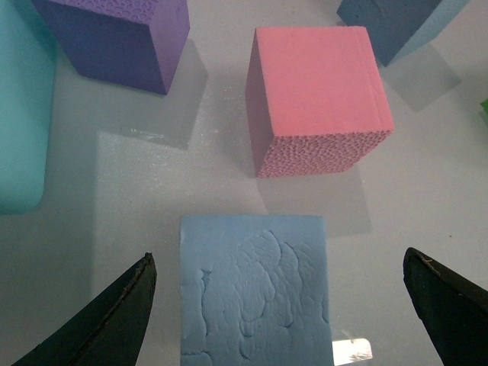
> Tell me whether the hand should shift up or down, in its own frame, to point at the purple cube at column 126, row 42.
up
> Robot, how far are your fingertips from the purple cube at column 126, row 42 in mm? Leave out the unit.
134
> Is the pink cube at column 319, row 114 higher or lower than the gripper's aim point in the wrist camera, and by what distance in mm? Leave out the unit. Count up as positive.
+29
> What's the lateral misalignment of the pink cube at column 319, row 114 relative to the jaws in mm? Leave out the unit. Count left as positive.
-26
